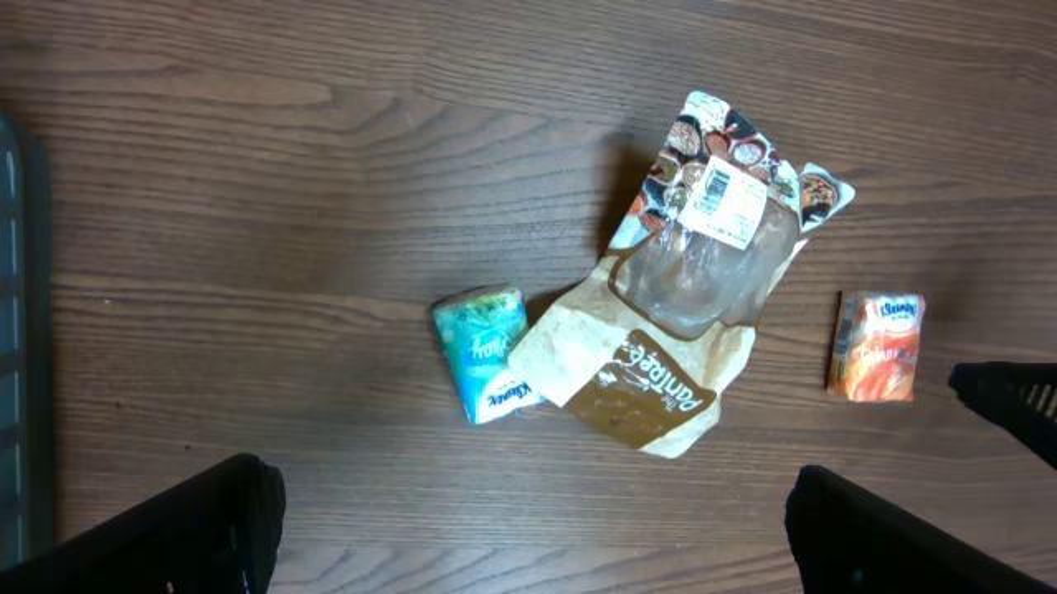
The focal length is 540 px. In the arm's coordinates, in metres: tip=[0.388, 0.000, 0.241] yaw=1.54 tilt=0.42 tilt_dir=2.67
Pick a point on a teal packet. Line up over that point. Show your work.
Teal packet: pixel (483, 322)
Going straight down, the gripper lands at: (458, 329)
Gap right in the image ≈ 0.015 m
Gap up in the image ≈ 0.004 m
Image right, in the arm's axes = (cos(yaw), sin(yaw)) = (cos(1.54), sin(1.54)) = (0.031, 1.000)
Image up, in the arm's axes = (-sin(yaw), cos(yaw)) = (-1.000, 0.031)
Move = gap right × image right + gap up × image up = 0.015 × (0.031, 1.000) + 0.004 × (-1.000, 0.031) = (-0.004, 0.015) m
Goal = tip + move = (0.388, 0.000) + (-0.004, 0.015) = (0.384, 0.015) m
Distance to move = √((-0.004)² + 0.015²) = 0.016 m
Lined up before moving (within 0.02 m)? 0.016 < 0.02, so yes
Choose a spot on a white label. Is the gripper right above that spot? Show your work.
White label: pixel (720, 213)
Going straight down, the gripper lands at: (458, 329)
Gap right in the image ≈ 0.142 m
Gap up in the image ≈ 0.067 m
Image right, in the arm's axes = (cos(yaw), sin(yaw)) = (cos(1.54), sin(1.54)) = (0.031, 1.000)
Image up, in the arm's axes = (-sin(yaw), cos(yaw)) = (-1.000, 0.031)
Move = gap right × image right + gap up × image up = 0.142 × (0.031, 1.000) + 0.067 × (-1.000, 0.031) = (-0.063, 0.144) m
Goal = tip + move = (0.388, 0.000) + (-0.063, 0.144) = (0.325, 0.144) m
Distance to move = √((-0.063)² + 0.144²) = 0.157 m
Lined up (within 0.02 m)? 0.157 ≥ 0.02, so no
